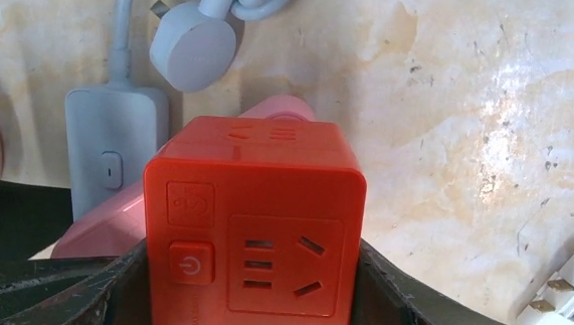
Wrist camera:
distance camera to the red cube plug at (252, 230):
11.6 cm
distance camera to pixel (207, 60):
19.9 cm
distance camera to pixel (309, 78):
20.6 cm
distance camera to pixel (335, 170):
11.3 cm
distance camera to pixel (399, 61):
19.6 cm
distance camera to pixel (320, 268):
11.9 cm
